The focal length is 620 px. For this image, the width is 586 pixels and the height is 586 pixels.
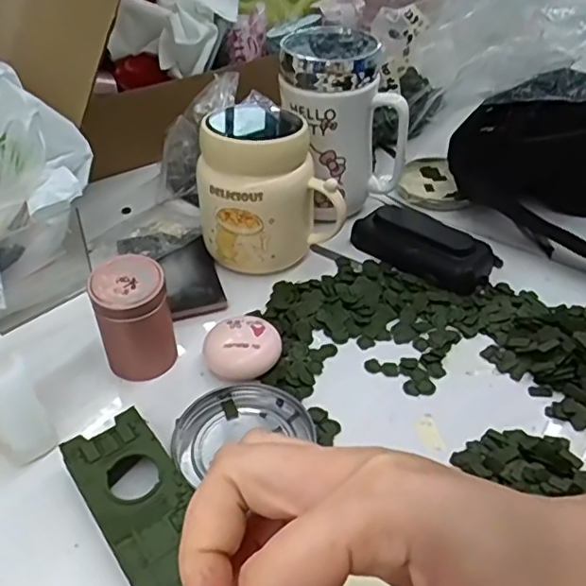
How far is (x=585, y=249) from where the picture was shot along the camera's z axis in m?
0.465

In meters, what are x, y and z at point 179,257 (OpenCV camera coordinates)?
(-0.089, -0.028, 0.479)

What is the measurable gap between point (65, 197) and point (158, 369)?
13.1cm

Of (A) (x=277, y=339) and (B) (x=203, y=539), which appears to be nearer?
(B) (x=203, y=539)

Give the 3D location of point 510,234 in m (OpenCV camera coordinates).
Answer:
(0.177, -0.047, 0.501)

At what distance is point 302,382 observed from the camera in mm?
387

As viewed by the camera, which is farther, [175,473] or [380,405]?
[380,405]

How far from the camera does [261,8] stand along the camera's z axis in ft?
1.963

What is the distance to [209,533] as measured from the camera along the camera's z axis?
0.576ft

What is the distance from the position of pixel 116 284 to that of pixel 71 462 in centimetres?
10.3

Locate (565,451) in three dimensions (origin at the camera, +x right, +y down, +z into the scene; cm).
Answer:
(15.4, 8.9, 34.8)

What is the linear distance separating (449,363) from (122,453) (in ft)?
0.689

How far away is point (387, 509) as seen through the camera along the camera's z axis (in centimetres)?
15.6

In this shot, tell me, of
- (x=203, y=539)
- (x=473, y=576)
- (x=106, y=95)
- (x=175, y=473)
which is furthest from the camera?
(x=106, y=95)

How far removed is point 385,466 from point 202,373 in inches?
9.69

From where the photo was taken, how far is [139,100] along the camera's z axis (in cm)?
55.6

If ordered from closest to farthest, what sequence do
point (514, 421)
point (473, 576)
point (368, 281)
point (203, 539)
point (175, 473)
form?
point (473, 576)
point (203, 539)
point (175, 473)
point (514, 421)
point (368, 281)

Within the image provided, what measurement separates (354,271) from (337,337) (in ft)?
0.237

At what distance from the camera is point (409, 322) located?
0.429m

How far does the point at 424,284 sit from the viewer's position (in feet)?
1.484

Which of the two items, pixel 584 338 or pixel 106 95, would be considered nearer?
pixel 584 338

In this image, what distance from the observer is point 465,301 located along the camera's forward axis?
0.445 meters

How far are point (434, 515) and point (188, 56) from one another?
0.509m
